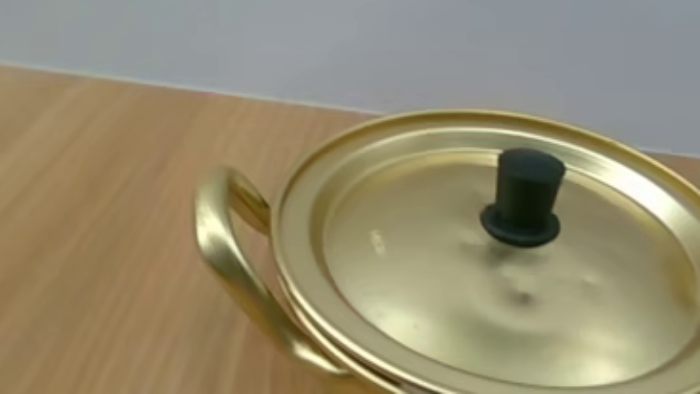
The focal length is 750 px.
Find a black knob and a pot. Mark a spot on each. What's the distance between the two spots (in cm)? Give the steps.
Black knob: at (523, 220), depth ≈ 24.4 cm
Pot: at (488, 268), depth ≈ 23.4 cm
Offset in the image plane ≈ 1.9 cm
Depth offset = 24.4 - 23.4 = 1.0 cm
Total distance = sqrt(offset in the image plane^2 + depth offset^2) = sqrt(1.9^2 + 1.0^2) = 2.1 cm
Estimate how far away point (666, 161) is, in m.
0.47
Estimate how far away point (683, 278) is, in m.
0.26
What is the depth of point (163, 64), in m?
0.46
